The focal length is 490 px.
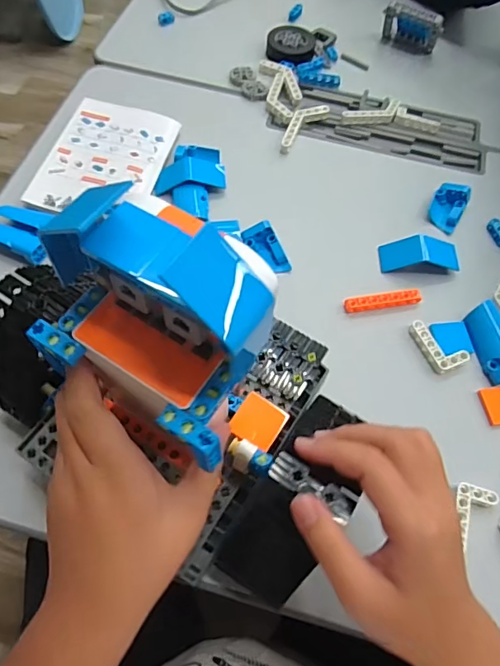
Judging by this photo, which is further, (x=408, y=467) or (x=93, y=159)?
(x=93, y=159)

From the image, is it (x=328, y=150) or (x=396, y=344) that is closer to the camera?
(x=396, y=344)

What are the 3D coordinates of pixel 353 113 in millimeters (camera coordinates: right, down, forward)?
(115, -244, 540)

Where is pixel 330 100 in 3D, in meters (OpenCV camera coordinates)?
(0.092, -0.266, 0.558)

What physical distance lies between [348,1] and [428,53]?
5.57 inches

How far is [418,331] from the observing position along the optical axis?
16.55 inches

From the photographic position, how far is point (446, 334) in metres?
0.43

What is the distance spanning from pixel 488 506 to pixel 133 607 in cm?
26.1

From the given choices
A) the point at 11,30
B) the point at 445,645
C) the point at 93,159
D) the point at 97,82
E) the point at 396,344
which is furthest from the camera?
the point at 11,30

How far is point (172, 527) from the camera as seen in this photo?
10.19 inches

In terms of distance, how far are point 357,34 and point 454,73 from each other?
0.441ft

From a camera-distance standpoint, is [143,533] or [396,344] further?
[396,344]

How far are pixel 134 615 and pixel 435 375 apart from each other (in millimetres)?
291

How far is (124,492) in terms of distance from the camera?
0.24 meters

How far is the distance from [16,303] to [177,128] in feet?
0.97

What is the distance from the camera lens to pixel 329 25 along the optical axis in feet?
2.08

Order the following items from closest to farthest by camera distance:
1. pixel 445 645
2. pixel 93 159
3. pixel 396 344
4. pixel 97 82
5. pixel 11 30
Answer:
1. pixel 445 645
2. pixel 396 344
3. pixel 93 159
4. pixel 97 82
5. pixel 11 30

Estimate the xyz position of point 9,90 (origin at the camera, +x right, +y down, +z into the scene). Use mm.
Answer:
(-684, -691, 1386)

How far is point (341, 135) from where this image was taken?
0.54 metres

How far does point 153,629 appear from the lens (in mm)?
474

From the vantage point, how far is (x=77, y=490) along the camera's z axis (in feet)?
0.80

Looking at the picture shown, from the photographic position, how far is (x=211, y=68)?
0.57 meters

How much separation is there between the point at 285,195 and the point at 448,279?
179 millimetres
